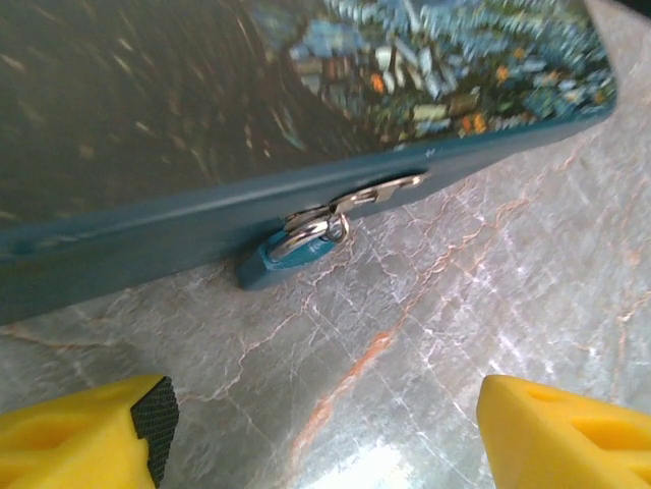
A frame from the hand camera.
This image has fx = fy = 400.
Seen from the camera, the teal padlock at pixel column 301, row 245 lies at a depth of 9.7 cm.
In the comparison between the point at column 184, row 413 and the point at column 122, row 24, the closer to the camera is the point at column 122, row 24.
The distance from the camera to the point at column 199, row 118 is 5.1 cm.
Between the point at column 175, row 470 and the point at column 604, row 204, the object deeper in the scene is the point at column 604, row 204.
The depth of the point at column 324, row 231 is 9.3 cm.
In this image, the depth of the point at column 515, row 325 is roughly 17.7 cm.
